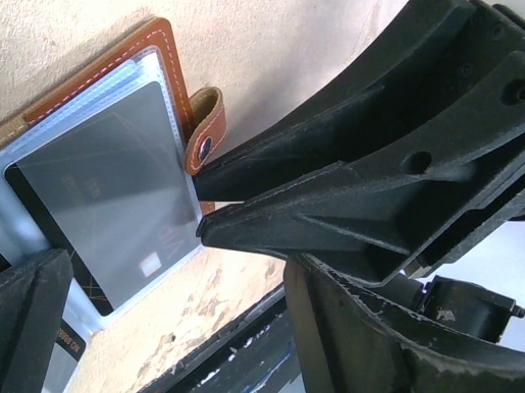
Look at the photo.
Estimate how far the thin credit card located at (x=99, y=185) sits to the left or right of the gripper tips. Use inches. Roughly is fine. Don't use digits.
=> one inch left
